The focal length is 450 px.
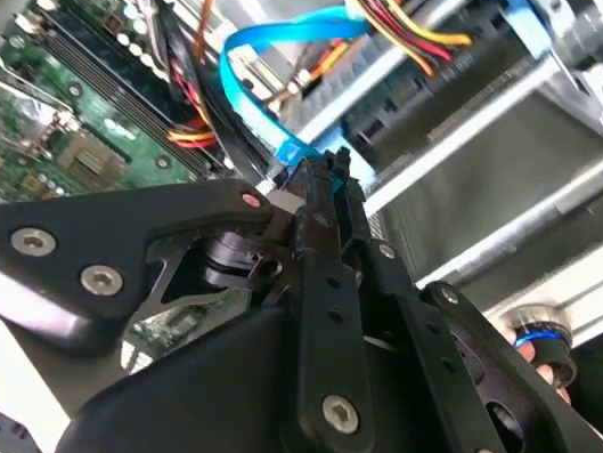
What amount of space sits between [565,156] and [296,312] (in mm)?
179

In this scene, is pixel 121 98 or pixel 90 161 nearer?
pixel 121 98

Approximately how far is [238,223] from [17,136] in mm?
291

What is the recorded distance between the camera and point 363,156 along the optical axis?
0.178 metres

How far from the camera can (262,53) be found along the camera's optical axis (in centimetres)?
29.9

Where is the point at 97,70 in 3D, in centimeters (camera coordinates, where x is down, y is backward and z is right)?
(-9.8, -27.9, -12.8)

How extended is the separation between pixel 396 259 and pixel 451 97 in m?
0.076

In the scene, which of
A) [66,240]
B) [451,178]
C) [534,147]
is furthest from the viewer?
[451,178]

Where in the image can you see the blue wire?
(265, 42)

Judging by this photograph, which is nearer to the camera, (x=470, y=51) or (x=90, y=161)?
(x=470, y=51)

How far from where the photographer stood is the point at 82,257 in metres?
0.071

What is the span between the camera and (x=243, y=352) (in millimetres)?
74

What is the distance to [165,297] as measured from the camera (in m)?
0.099

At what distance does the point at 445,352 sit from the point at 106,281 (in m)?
0.062

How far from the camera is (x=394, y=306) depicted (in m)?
0.099

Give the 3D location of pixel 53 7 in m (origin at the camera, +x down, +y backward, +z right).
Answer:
(-0.127, -0.256, -0.145)

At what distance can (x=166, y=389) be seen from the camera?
0.203 feet

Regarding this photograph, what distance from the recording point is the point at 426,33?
15.2 centimetres
